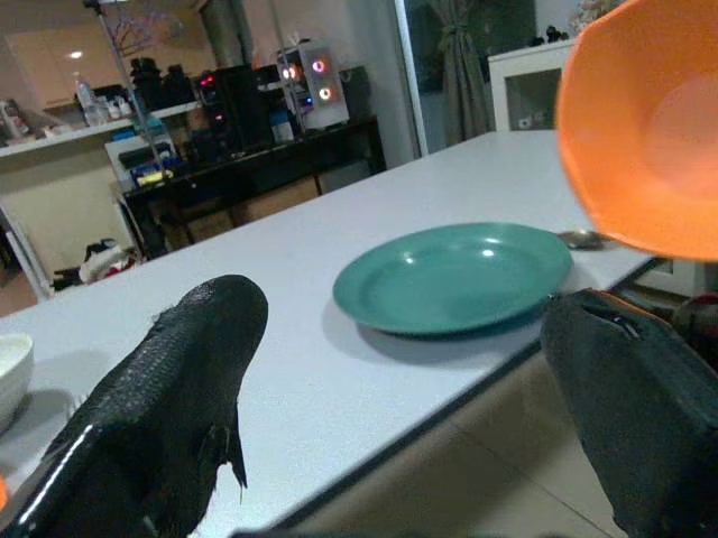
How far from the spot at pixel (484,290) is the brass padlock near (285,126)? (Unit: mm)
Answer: I can't find the brass padlock in this picture.
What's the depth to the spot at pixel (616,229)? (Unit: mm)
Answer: 244 millimeters
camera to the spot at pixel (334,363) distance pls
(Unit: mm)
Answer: 385 millimeters
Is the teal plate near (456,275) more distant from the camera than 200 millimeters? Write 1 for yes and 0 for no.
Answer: 1
